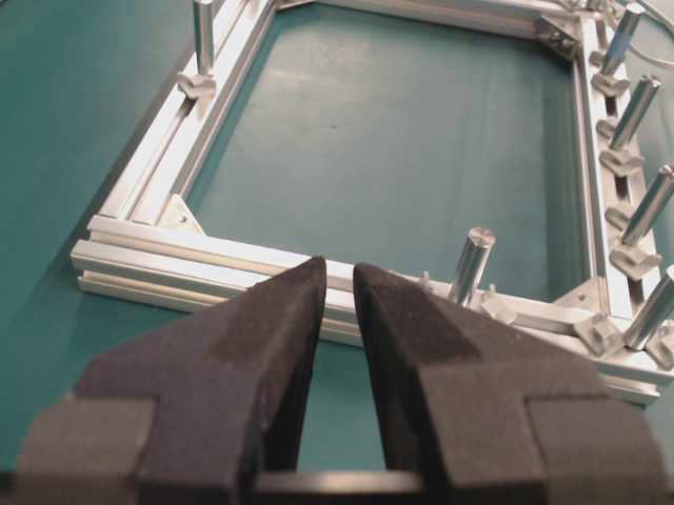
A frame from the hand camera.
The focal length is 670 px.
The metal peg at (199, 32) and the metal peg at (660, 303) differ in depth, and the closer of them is the metal peg at (660, 303).
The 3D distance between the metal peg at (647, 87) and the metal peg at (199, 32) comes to 27.4 cm.
